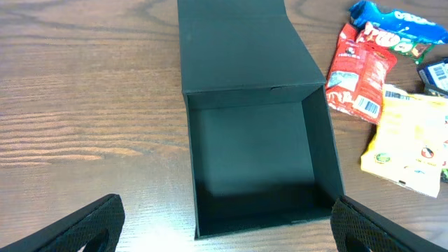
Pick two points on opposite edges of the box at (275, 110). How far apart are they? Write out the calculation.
Physical span: about 21.2 cm
Endpoints: (188, 119), (327, 106)
Apparent span = sqrt((327 - 188)^2 + (119 - 106)^2) = 140 px
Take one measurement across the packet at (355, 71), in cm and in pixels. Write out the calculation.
Physical span: about 9.1 cm
Endpoints: (332, 65), (384, 80)
Apparent span = sqrt((384 - 332)^2 + (80 - 65)^2) = 54 px
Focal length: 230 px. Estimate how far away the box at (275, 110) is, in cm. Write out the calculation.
Distance = focal length * physical span / apparent span = 230 * 21.2 / 140 = 34.8 cm
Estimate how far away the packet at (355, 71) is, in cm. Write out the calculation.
Distance = focal length * physical span / apparent span = 230 * 9.1 / 54 = 38.8 cm
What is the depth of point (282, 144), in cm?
37.9
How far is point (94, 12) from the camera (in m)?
0.393
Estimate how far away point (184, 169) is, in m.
0.358
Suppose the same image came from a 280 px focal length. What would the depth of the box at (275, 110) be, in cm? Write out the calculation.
Distance = focal length * physical span / apparent span = 280 * 21.2 / 140 = 42.4 cm
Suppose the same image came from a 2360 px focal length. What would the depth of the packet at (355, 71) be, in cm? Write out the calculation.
Distance = focal length * physical span / apparent span = 2360 * 9.1 / 54 = 397.7 cm
